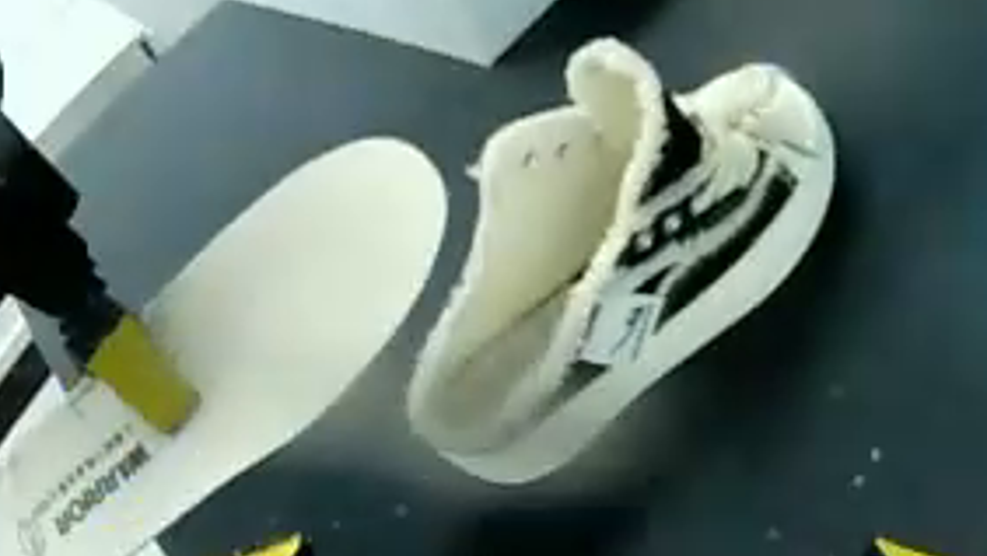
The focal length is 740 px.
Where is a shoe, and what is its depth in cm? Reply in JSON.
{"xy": [642, 222], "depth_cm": 27.6}
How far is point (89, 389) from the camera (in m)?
0.230
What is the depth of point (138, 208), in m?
0.513
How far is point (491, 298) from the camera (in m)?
0.334
